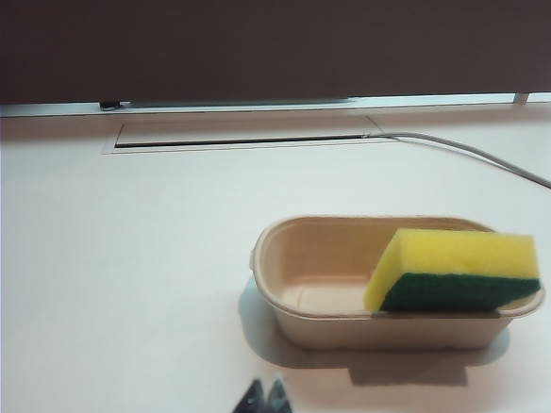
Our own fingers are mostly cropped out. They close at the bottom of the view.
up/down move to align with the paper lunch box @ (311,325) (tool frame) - 3.5 in down
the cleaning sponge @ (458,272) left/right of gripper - Right
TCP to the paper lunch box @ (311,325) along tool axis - 4.8 in
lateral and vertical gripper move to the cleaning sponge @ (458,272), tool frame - 3.1 in right, then 1.6 in down
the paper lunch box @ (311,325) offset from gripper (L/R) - 0.4 in right
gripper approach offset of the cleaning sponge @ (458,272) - 4.2 in
